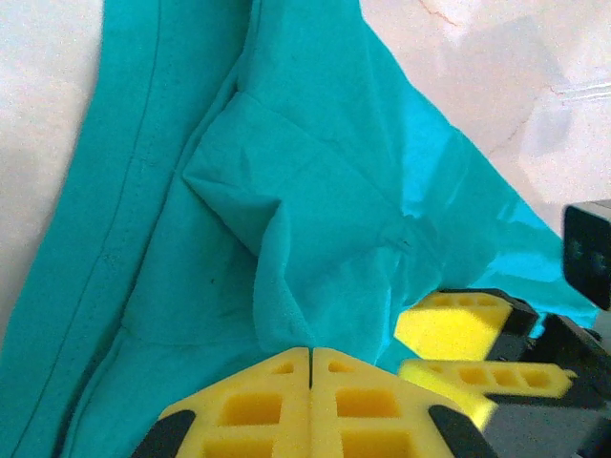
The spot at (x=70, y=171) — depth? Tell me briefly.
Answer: From the lens, the spot at (x=70, y=171) is about 112 mm away.
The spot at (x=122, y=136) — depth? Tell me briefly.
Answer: From the lens, the spot at (x=122, y=136) is about 120 mm away.
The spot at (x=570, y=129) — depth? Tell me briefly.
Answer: From the lens, the spot at (x=570, y=129) is about 421 mm away.
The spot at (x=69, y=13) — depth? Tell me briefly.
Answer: From the lens, the spot at (x=69, y=13) is about 110 mm away.
